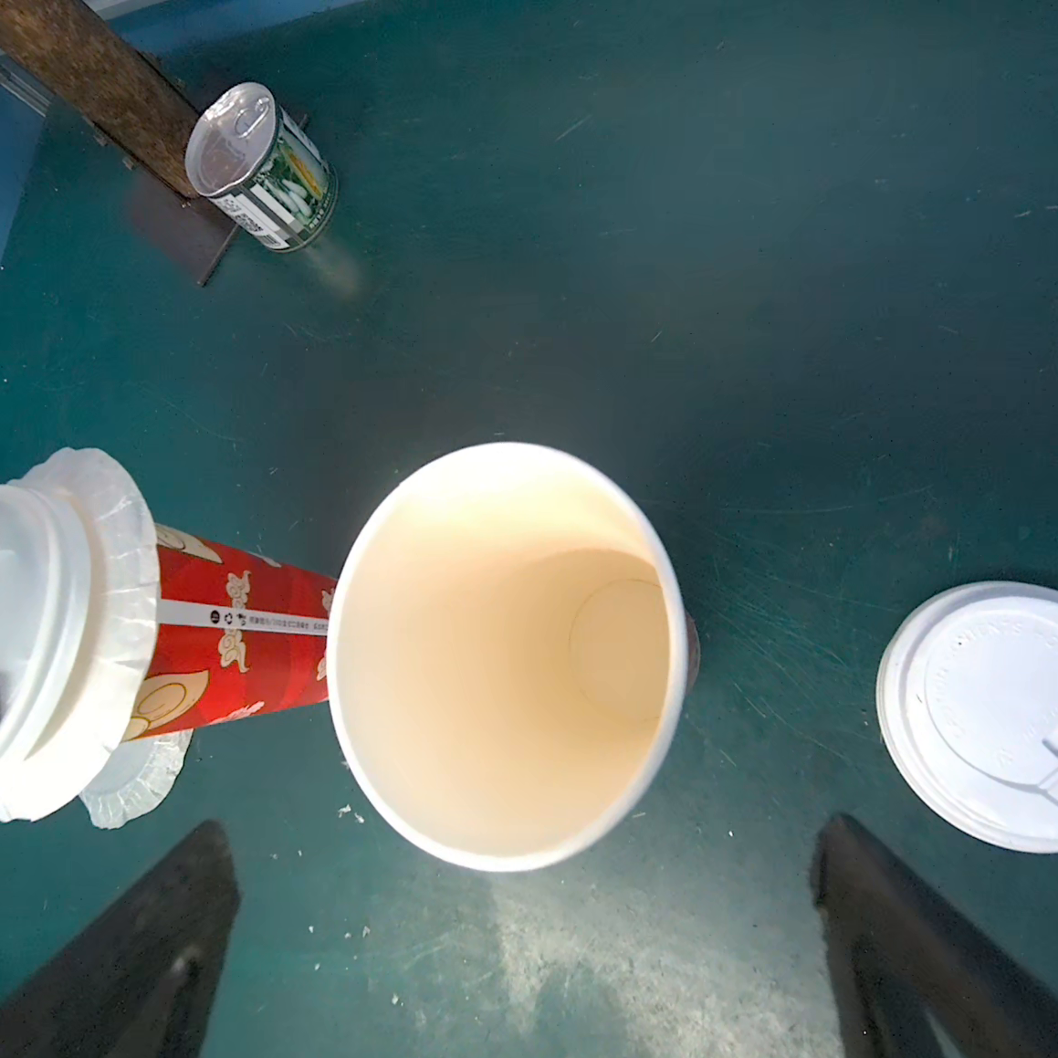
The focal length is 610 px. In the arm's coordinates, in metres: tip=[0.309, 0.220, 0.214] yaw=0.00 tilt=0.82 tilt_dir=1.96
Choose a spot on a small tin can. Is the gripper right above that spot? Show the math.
Small tin can: at (256, 165)
Where the gripper would land: (576, 826)
Error right in the picture ≈ -0.225 m
Error up in the picture ≈ 0.321 m
Picture right, in the arm's axes = (cos(yaw), sin(yaw)) = (cos(0.00), sin(0.00)) = (1.000, 0.000)
Picture up, in the arm's axes = (-sin(yaw), cos(yaw)) = (0.000, 1.000)
Move = error right × picture right + error up × picture up = -0.225 × (1.000, 0.000) + 0.321 × (0.000, 1.000) = (-0.225, 0.321) m
Target = tip + move = (0.309, 0.220) + (-0.225, 0.321) = (0.084, 0.541) m
Distance to move = √((-0.225)² + 0.321²) = 0.392 m
Lined up (within 0.02 m)? 0.392 ≥ 0.02, so no
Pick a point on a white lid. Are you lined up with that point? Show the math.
White lid: at (1030, 724)
Where the gripper would land: (576, 826)
Error right in the picture ≈ 0.126 m
Error up in the picture ≈ 0.017 m
Picture right, in the arm's axes = (cos(yaw), sin(yaw)) = (cos(0.00), sin(0.00)) = (1.000, 0.000)
Picture up, in the arm's axes = (-sin(yaw), cos(yaw)) = (0.000, 1.000)
Move = error right × picture right + error up × picture up = 0.126 × (1.000, 0.000) + 0.017 × (0.000, 1.000) = (0.126, 0.017) m
Target = tip + move = (0.309, 0.220) + (0.126, 0.017) = (0.435, 0.237) m
Distance to move = √(0.126² + 0.017²) = 0.127 m
Lined up (within 0.02 m)? 0.127 ≥ 0.02, so no
